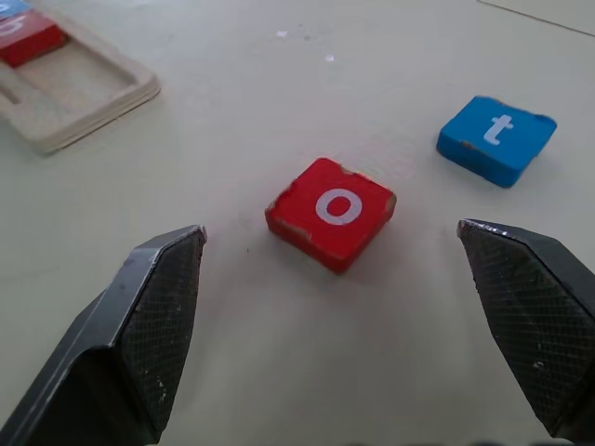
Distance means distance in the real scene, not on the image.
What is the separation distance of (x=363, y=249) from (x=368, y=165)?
0.041m

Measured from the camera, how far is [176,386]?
0.241 ft

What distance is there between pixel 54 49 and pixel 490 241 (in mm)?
226

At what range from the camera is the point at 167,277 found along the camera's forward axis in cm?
7.4

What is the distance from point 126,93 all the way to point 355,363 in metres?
0.151

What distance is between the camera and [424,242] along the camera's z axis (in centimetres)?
12.0

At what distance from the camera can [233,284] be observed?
4.43 inches

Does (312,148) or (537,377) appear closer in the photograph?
(537,377)

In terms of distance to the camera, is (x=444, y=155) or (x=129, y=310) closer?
(x=129, y=310)

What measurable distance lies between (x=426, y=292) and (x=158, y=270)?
76mm

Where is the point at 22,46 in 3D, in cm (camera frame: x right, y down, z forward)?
(-13.4, -8.7, 18.0)

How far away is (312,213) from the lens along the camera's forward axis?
0.116m

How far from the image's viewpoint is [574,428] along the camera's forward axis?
62mm

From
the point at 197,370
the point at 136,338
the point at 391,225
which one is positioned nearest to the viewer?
the point at 136,338

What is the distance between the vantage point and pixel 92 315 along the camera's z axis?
0.202 ft

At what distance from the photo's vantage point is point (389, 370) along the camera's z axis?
0.094 metres

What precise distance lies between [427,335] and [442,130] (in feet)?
0.258

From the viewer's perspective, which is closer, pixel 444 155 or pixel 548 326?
pixel 548 326

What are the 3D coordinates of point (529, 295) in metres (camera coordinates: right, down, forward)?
(0.047, 0.014, 0.071)

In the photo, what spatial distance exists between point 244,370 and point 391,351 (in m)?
0.040

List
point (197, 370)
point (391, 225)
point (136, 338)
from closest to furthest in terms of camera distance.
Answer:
point (136, 338), point (197, 370), point (391, 225)

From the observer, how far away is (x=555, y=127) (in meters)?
0.134

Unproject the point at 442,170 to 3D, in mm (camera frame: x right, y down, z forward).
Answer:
(57, -20, 139)
